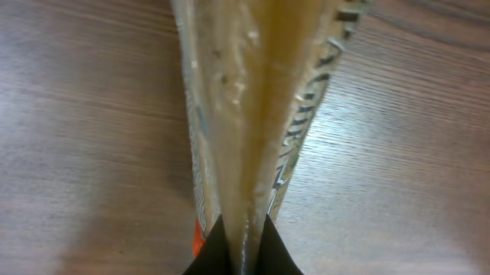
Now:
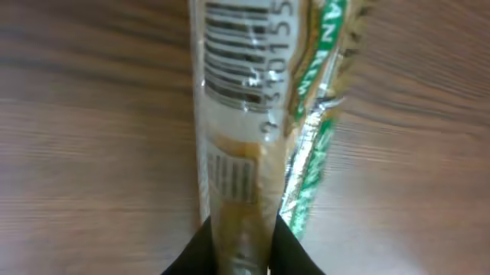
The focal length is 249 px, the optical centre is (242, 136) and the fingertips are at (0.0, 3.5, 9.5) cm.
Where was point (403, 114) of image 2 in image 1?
[443, 19]
